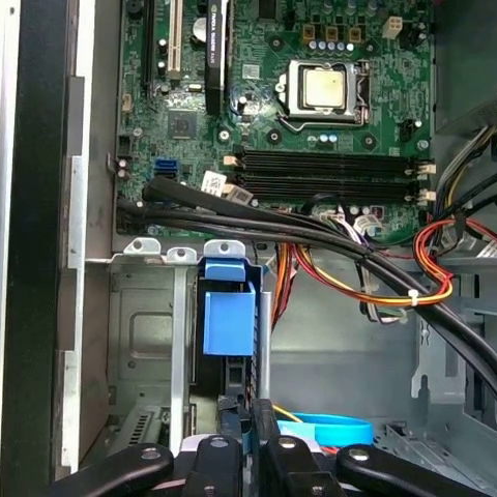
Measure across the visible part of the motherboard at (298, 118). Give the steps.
Real size ≈ 24.5 cm
Endpoints: (119, 117), (430, 120)
Size in pixels = √((430 - 119)² + (120 - 117)²) = 311 px
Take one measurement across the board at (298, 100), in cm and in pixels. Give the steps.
Real size ≈ 23.7 cm
Endpoints: (130, 100), (430, 100)
Size in pixels = 430 - 130 = 300 px
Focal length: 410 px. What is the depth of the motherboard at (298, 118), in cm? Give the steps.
Depth = focal length × real size / size in pixels = 410 × 24.5 / 311 = 32.3 cm
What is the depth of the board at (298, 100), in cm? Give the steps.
Depth = focal length × real size / size in pixels = 410 × 23.7 / 300 = 32.4 cm
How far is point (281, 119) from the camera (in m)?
0.316
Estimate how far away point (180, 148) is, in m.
0.314
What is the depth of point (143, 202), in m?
0.299
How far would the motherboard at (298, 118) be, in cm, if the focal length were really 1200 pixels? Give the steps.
Depth = focal length × real size / size in pixels = 1200 × 24.5 / 311 = 94.5 cm
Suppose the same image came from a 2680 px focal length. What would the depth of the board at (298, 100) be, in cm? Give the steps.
Depth = focal length × real size / size in pixels = 2680 × 23.7 / 300 = 211.7 cm
